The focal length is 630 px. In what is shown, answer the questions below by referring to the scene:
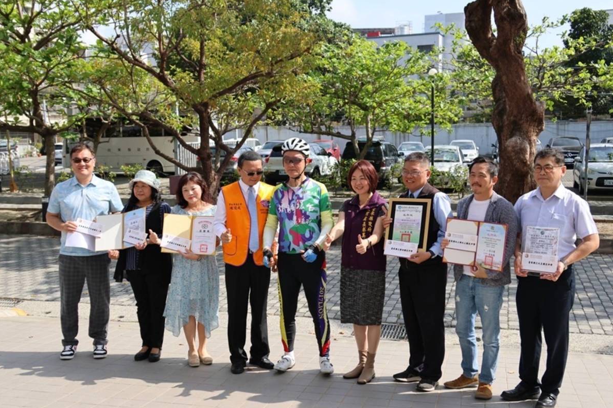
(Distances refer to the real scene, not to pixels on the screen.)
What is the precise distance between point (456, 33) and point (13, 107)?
38.5ft

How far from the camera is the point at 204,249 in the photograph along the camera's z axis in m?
5.46

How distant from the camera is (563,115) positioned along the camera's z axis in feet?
132

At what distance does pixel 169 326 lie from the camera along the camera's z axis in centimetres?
557

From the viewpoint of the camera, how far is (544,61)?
14912 mm

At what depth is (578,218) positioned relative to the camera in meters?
4.37

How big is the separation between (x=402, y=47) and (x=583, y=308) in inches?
443

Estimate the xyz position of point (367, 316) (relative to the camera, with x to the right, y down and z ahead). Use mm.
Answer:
(490, 899, 5070)

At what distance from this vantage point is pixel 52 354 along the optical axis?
19.8ft

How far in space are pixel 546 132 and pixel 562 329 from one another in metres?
36.8

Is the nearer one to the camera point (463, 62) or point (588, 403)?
point (588, 403)

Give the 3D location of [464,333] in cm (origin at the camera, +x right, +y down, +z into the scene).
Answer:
(121, 99, 484)

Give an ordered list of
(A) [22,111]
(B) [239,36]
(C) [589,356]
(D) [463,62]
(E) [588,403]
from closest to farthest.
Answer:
(E) [588,403] < (C) [589,356] < (B) [239,36] < (A) [22,111] < (D) [463,62]

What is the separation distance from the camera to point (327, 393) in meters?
4.95

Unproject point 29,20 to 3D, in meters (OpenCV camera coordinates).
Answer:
(-5.54, -3.67, 12.68)

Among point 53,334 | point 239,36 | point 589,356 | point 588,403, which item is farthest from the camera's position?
point 239,36

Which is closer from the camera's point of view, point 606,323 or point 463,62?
point 606,323

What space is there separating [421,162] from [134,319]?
4057 mm

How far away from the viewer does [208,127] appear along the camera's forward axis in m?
11.5

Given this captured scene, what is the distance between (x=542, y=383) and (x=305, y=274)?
1.95m

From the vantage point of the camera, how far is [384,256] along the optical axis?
5082 mm

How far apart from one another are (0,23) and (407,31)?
70.2 m

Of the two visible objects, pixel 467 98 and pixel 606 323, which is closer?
pixel 606 323
